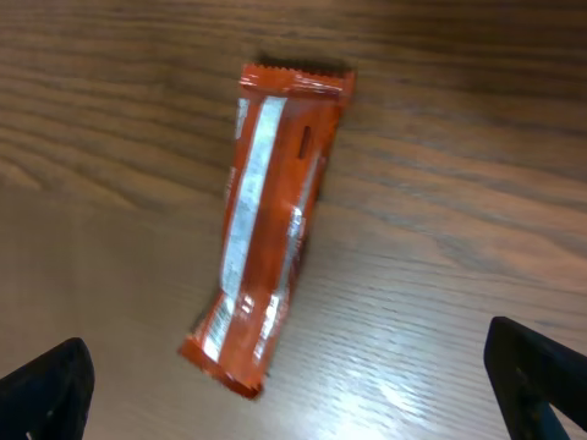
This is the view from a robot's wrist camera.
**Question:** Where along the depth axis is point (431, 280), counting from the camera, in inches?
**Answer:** 7.2

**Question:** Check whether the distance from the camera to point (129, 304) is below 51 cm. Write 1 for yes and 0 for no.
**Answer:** 1

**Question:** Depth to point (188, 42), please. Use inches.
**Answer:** 8.1

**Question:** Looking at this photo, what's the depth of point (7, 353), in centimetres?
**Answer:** 28.7

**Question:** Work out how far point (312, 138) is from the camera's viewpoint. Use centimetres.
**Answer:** 17.5

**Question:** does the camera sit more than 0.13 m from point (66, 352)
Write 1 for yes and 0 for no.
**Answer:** 0

